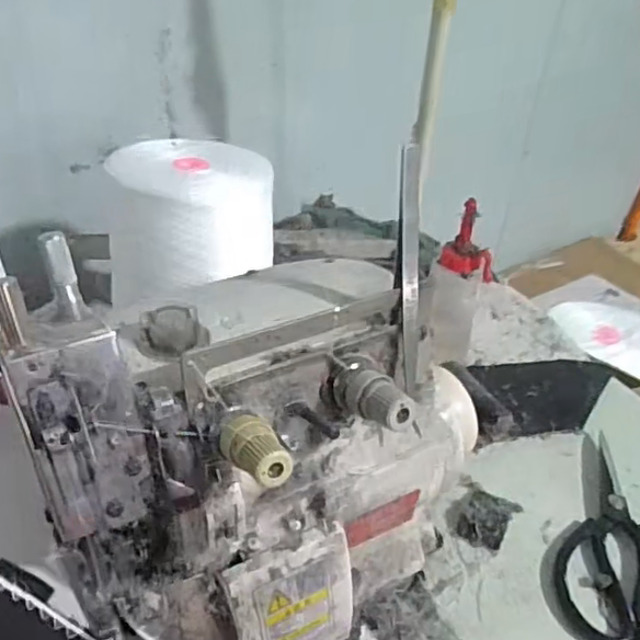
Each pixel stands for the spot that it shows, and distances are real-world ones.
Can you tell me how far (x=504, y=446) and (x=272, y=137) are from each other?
467mm

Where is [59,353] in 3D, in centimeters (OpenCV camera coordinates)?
(-10.2, 1.4, 25.9)

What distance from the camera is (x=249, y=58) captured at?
0.764 m

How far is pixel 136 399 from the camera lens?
11.03 inches

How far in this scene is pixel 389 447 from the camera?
1.198 ft

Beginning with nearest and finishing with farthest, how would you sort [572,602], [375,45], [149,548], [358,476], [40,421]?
[40,421] < [149,548] < [358,476] < [572,602] < [375,45]

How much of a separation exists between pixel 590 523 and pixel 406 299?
0.278 meters

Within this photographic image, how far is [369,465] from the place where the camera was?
1.186 feet

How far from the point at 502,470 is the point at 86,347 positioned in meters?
0.373

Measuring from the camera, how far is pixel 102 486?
0.280 metres

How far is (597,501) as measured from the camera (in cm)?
50.2

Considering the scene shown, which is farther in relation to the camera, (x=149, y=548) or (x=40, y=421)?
(x=149, y=548)

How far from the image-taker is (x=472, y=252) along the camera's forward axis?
55.8cm

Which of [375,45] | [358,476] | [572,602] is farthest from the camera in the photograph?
[375,45]

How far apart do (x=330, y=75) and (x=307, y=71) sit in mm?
28

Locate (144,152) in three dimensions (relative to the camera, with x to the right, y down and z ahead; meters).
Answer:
(-0.143, -0.132, 0.553)

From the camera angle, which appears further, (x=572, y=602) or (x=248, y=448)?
(x=572, y=602)

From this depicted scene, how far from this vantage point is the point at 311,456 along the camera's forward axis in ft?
1.100

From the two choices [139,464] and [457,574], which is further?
[457,574]

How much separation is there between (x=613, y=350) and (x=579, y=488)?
284 mm

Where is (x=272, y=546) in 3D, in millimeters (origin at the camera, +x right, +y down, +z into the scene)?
(-25, 121, 342)

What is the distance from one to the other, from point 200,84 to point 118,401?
54.1 cm

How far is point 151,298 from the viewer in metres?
0.517
